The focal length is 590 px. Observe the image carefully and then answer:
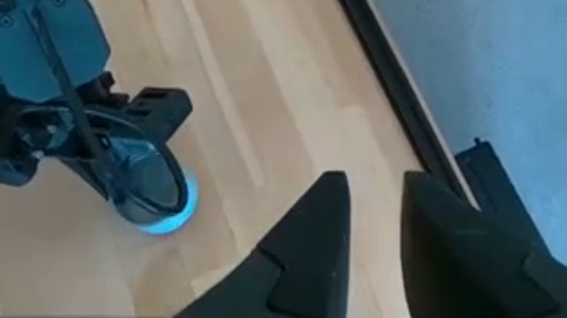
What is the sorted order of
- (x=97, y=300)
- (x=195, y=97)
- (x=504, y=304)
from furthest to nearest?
1. (x=195, y=97)
2. (x=97, y=300)
3. (x=504, y=304)

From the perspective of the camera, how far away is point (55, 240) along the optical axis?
1.629 feet

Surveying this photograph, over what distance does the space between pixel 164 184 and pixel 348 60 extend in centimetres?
22.6

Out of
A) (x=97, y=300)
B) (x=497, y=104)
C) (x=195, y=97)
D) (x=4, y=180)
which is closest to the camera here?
(x=4, y=180)

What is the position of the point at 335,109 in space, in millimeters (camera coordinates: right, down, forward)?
(51, -49, 573)

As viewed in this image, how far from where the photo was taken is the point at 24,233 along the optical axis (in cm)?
49.4

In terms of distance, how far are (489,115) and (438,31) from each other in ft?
0.911

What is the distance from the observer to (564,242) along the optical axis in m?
1.517

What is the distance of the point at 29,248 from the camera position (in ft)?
1.612

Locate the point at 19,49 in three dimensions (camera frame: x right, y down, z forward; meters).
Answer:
(-0.141, -0.059, 0.316)

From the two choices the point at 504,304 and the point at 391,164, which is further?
the point at 391,164

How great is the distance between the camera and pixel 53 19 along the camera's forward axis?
31.5 centimetres

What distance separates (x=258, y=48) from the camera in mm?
579

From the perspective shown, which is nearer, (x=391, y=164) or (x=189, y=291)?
(x=189, y=291)

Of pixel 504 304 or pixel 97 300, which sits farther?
pixel 97 300

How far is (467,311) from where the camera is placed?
0.232 ft

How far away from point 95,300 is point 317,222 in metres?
0.447

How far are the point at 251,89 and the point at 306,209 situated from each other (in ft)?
1.590

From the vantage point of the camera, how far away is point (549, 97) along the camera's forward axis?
164.5cm

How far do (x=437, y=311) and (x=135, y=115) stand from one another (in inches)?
13.35

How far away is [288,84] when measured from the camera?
0.573 metres

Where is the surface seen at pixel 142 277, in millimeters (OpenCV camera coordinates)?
(-115, 95, 500)

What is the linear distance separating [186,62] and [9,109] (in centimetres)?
20.8
